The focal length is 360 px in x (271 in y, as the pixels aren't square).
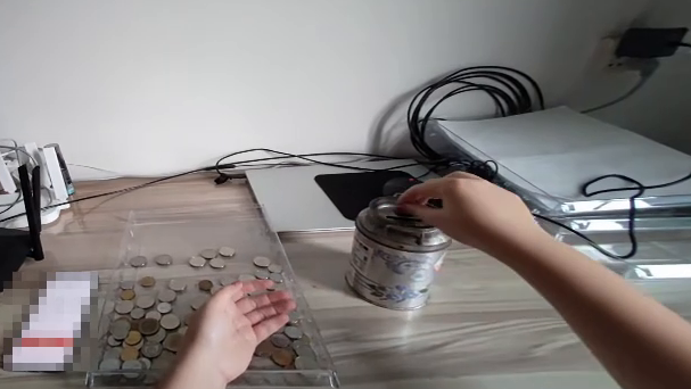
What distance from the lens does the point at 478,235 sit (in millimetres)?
414

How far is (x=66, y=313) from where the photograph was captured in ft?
1.401

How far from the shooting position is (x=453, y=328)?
56.9cm

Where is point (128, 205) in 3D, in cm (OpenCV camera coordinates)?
(-40.7, 4.7, 66.3)

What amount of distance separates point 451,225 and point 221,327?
252 millimetres

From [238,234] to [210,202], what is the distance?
0.128 m

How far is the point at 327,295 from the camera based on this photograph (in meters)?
0.562

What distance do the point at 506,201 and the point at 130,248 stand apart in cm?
48.7

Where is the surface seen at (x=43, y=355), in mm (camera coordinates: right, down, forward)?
(-320, 253, 355)

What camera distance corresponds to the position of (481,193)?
16.90 inches

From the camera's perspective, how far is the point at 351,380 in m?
0.451

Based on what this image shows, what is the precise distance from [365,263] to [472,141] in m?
0.496

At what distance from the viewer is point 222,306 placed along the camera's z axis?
15.26 inches

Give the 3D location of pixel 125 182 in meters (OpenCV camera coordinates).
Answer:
(-0.485, -0.020, 0.766)

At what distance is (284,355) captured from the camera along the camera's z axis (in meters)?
0.449

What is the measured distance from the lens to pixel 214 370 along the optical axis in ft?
1.133
